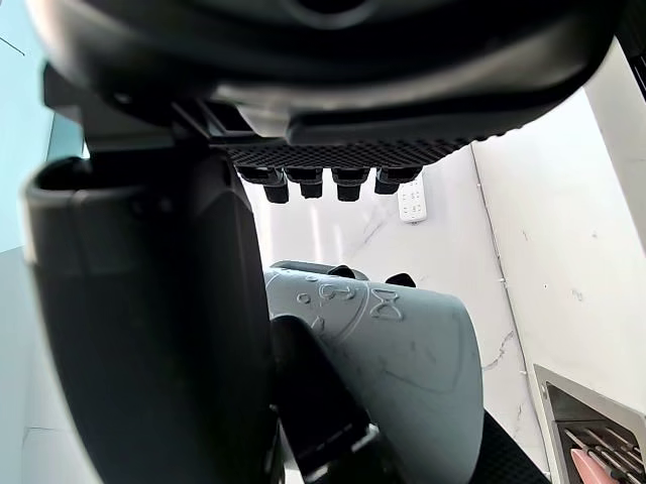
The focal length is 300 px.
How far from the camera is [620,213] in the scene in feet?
0.870

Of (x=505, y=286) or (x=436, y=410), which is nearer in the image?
(x=436, y=410)

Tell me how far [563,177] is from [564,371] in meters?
0.318

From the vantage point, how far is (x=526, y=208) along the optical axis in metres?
0.509

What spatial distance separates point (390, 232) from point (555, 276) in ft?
1.621

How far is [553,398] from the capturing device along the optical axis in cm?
55.2

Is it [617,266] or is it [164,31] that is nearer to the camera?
[164,31]

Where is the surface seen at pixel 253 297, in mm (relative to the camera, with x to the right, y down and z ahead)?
(-15, 10, 61)

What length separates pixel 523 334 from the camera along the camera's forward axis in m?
0.669

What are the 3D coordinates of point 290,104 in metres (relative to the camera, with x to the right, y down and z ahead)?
(-0.007, -0.025, 0.053)

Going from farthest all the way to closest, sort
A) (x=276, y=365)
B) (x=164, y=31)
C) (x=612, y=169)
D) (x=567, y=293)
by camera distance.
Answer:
(x=567, y=293) > (x=612, y=169) > (x=276, y=365) > (x=164, y=31)

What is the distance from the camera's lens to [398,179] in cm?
12.7

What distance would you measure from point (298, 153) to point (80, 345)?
0.206 ft

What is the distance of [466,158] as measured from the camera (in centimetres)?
86.6

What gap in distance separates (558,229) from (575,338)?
15.3 cm

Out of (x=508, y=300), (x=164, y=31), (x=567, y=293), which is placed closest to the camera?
(x=164, y=31)

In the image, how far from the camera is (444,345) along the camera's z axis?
0.085m

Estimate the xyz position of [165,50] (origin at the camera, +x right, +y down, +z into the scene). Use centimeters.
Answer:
(-2.4, -2.8, 4.3)

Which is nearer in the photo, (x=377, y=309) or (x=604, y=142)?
(x=377, y=309)

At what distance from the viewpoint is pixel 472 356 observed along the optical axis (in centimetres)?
8.1

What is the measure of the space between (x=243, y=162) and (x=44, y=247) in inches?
2.00

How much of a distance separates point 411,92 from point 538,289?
0.601m

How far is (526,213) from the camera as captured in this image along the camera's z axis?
512mm
